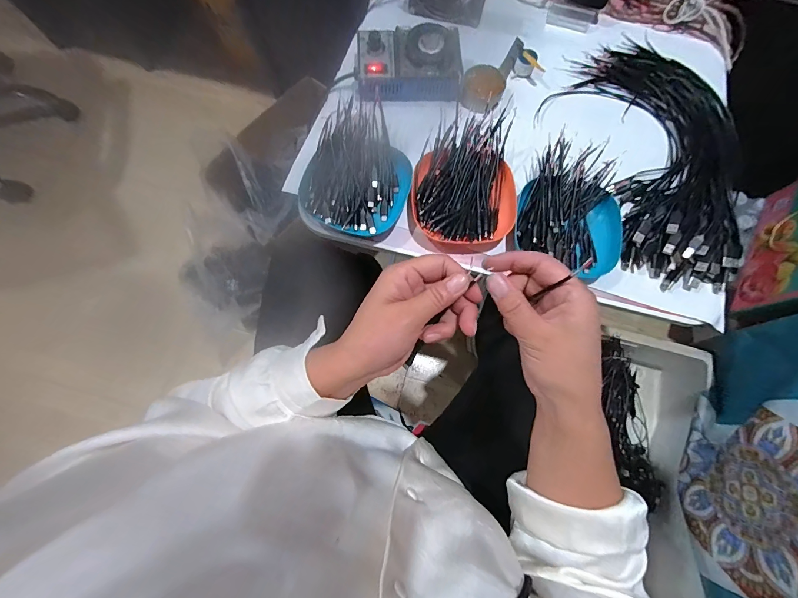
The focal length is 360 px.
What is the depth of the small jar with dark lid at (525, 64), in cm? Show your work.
Edges: (525, 48), (525, 77)
Physical size ≈ 4.5 cm
Size in the image = 77 - 48 = 29 px
Distance from the camera = focal length · physical size / size in the image = 360 · 4.5 / 29 = 55.9 cm
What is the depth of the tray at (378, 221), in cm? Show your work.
Edges: (297, 191), (410, 191)
Physical size ≈ 15.5 cm
Size in the image = 410 - 297 = 113 px
Distance from the camera = focal length · physical size / size in the image = 360 · 15.5 / 113 = 49.4 cm
